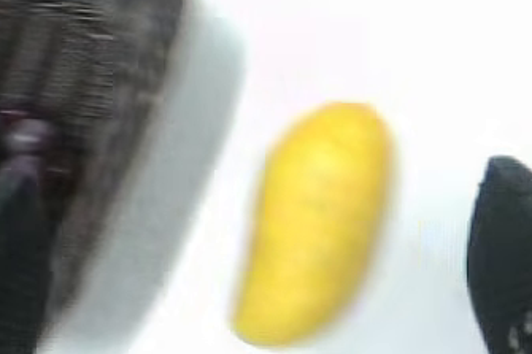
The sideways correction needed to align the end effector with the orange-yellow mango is 3cm to the right.
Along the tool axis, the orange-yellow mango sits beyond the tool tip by 18cm.
